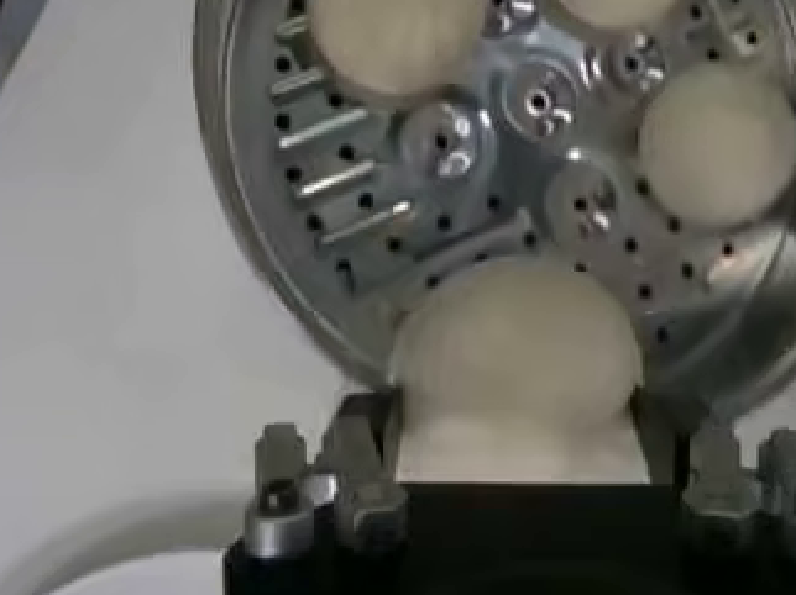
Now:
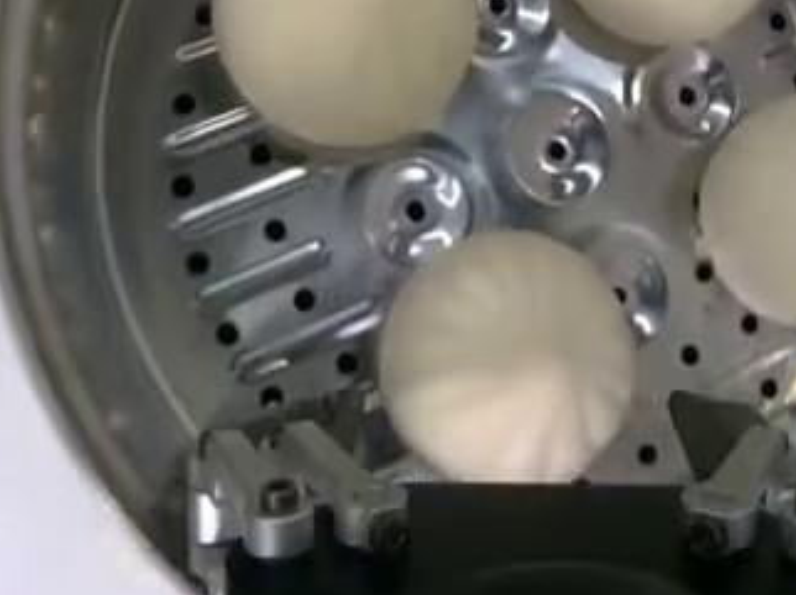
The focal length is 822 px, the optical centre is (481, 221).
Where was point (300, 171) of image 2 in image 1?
[362, 112]
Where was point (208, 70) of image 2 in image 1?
[300, 41]
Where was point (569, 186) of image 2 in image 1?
[549, 125]
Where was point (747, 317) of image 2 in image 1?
[672, 221]
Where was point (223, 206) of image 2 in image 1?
[309, 135]
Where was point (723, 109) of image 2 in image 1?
[656, 73]
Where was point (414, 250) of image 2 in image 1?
[440, 167]
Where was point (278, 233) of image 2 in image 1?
[348, 154]
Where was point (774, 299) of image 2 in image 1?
[692, 210]
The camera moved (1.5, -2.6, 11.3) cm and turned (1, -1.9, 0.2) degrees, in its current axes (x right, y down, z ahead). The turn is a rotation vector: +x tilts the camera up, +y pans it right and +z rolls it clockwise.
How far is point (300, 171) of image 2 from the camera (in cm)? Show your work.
Match in image 1: (362, 112)
Lens distortion: small
Without the rotation = (362, 112) rotated by (-1, 1.9, -0.2) degrees = (390, 127)
Parallax in x = 390 - 300 = 90 px
Pixels from centre = 390 - 481 = -91 px
Depth = (focal length * move right - pixels from centre * move ahead) / parallax = (822 * 1.5 - (-91) * 11.3) / 90 = (1233 - (-1028.3)) / 90 = 2261.3 / 90 = 25.1 cm
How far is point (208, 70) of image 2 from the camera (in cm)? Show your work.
Match in image 1: (300, 41)
Lens distortion: small
Without the rotation = (300, 41) rotated by (-1, 1.9, -0.2) degrees = (328, 58)
Parallax in x = 328 - 208 = 120 px
Pixels from centre = 328 - 481 = -153 px
Depth = (focal length * move right - pixels from centre * move ahead) / parallax = (822 * 1.5 - (-153) * 11.3) / 120 = (1233 - (-1728.9)) / 120 = 2961.9 / 120 = 24.7 cm
